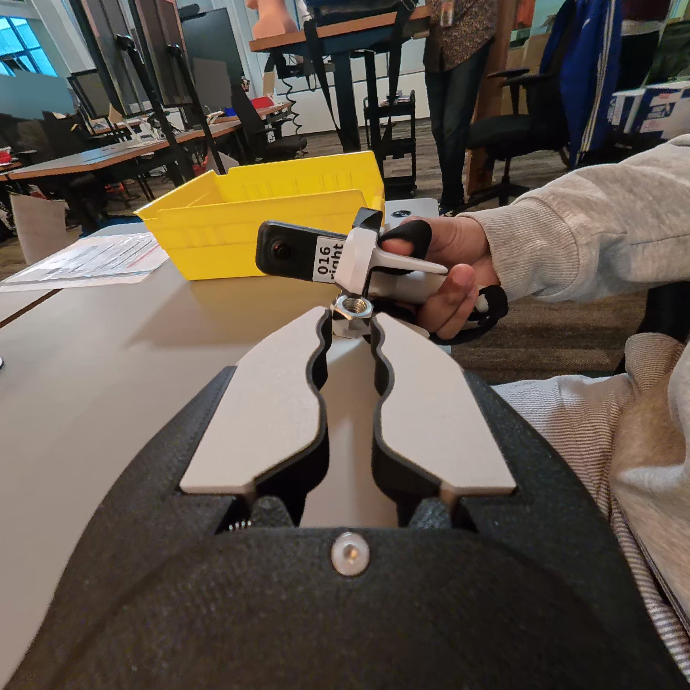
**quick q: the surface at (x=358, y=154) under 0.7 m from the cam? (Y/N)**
Y

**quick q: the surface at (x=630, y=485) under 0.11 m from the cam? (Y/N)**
N

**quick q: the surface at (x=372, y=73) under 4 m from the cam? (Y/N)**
Y

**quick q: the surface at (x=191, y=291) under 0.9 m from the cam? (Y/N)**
Y

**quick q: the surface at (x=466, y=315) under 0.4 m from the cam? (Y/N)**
Y

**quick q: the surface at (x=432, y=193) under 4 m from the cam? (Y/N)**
Y

